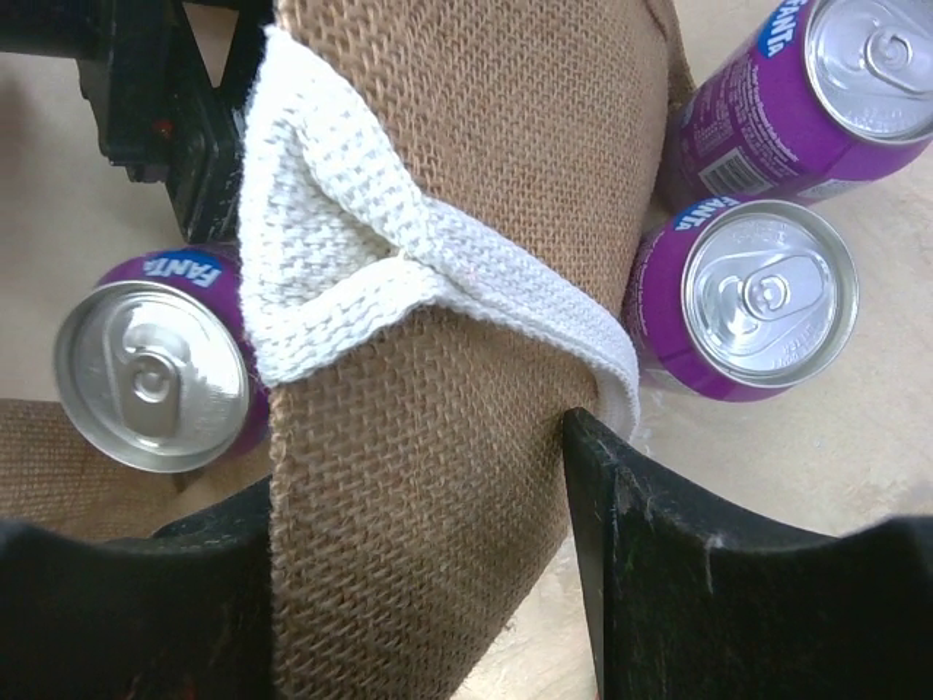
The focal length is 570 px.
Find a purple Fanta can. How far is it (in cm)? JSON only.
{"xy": [739, 309], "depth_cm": 16.4}
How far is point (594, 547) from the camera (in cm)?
10.9
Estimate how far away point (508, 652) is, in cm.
27.5
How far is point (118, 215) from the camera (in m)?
0.26
